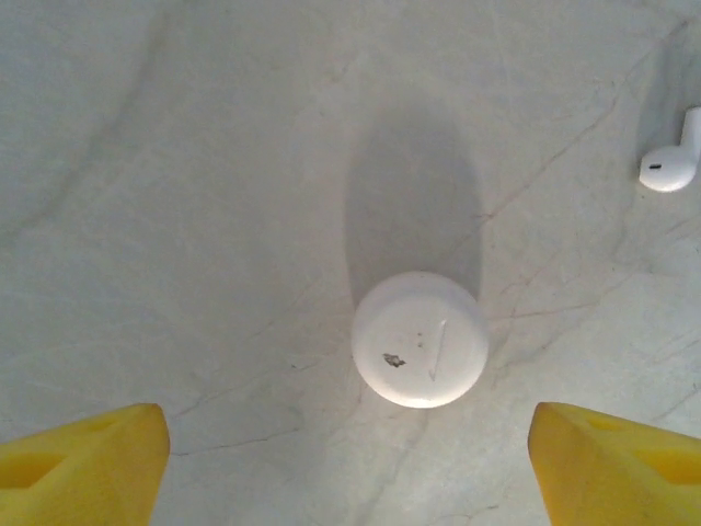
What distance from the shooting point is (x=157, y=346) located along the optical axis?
0.18 meters

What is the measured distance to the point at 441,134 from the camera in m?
0.17

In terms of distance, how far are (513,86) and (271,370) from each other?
0.15 metres

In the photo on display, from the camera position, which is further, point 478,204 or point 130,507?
point 478,204

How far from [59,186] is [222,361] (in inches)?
4.08

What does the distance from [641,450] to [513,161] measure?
4.69 inches

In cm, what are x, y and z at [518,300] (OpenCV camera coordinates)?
(6.7, 1.4, 16.5)

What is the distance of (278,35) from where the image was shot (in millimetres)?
171

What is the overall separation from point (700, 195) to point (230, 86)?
18.4cm

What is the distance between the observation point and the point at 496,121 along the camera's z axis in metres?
0.16

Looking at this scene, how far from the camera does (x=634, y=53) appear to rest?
15.7cm

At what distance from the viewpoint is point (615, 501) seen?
0.212 feet

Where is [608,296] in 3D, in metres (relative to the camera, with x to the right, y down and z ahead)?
(0.100, 0.012, 0.161)

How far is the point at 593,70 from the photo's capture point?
0.521 feet

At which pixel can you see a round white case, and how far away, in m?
(420, 340), 0.149 m

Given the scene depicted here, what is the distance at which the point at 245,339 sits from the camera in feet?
0.58

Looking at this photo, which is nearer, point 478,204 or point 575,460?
point 575,460

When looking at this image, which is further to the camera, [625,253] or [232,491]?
[232,491]
